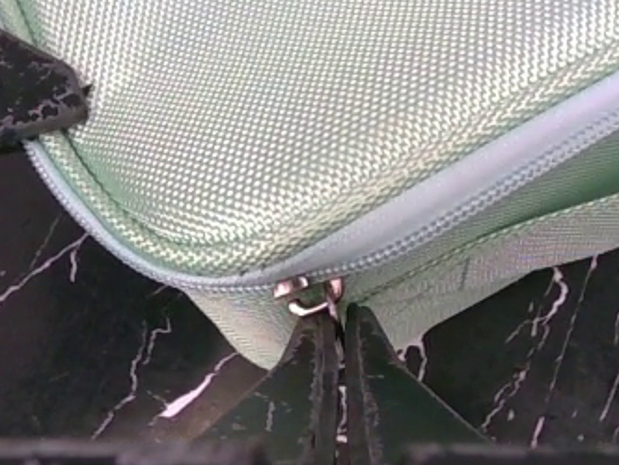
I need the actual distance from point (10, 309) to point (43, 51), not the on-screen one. 10.9 centimeters.
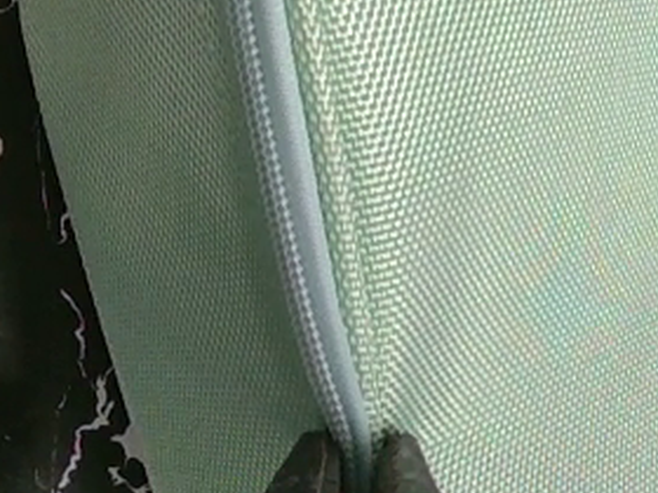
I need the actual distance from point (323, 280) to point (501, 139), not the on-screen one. 4.5 centimeters.
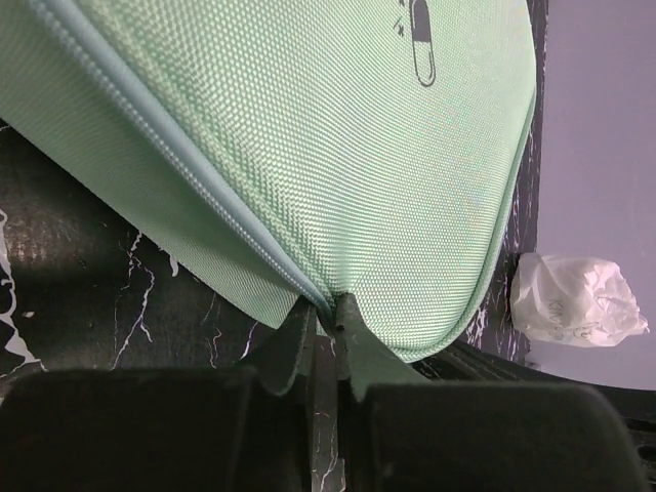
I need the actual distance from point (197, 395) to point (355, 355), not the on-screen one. 5.7 centimeters.
